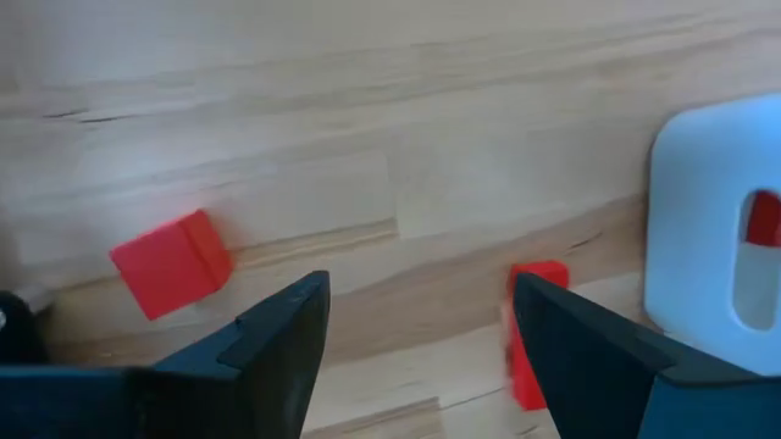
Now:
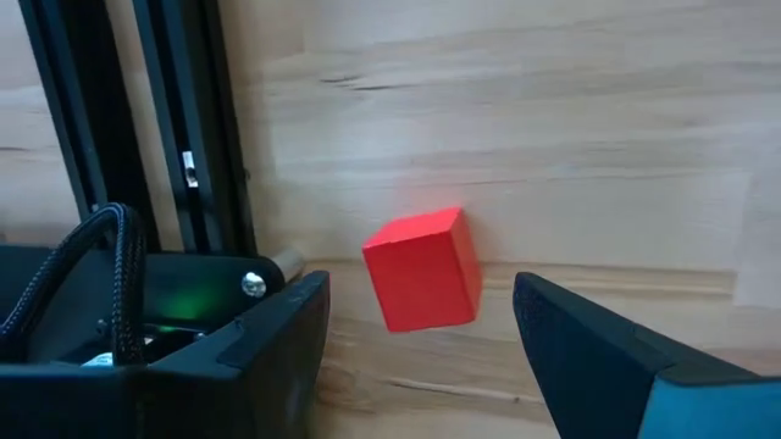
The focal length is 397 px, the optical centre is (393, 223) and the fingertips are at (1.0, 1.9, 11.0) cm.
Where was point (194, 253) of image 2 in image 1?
out of view
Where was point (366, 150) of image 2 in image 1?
[108, 174]
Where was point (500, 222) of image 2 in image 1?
[237, 215]
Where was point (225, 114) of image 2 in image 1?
out of view
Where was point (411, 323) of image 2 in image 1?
[169, 307]
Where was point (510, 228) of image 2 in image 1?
[245, 218]
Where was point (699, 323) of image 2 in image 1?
[386, 257]
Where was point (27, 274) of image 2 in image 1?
out of view
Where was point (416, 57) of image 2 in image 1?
[135, 93]
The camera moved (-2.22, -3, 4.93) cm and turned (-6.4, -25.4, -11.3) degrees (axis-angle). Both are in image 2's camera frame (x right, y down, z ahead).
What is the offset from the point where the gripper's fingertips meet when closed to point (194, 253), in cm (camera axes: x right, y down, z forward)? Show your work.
In image 1: out of view, so can't triangulate
Estimated depth ≈ 16.3 cm
Right of the camera = (x - centre x) × depth / focal length = (194 - 393) × 16.3 / 397 = -8.2 cm
Down from the camera = (y - centre y) × depth / focal length = (253 - 223) × 16.3 / 397 = 1.2 cm
Offset = (right, down, depth) - fingertips = (-8.2, 1.2, 16.3) - (1.0, 1.9, 11.0) = (-9.2, -0.7, 5.3) cm
Between the fingers? no
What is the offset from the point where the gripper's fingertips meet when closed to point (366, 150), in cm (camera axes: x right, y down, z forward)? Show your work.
In image 1: (108, 174)
Lens distortion: small
Without the rotation = (108, 174) rotated by (6.4, 25.4, 11.3) degrees = (333, 109)
Parallax in y = 109 - 150 = -41 px
Pixels from centre = 109 - 223 = -114 px
Depth = (focal length × move down - pixels from centre × move ahead) / parallax = (397 × (-3) - (-114) × 4.93) / (-41) = (-1191 - (-562.02)) / (-41) = -628.98 / (-41) = 15.3 cm
Right of the camera = (x - centre x) × depth / focal length = (366 - 393) × 15.3 / 397 = -1.0 cm
Down from the camera = (y - centre y) × depth / focal length = (150 - 223) × 15.3 / 397 = -2.8 cm
Offset = (right, down, depth) - fingertips = (-1.0, -2.8, 15.3) - (1.0, 1.9, 11.0) = (-2.0, -4.7, 4.3) cm
Between the fingers? no
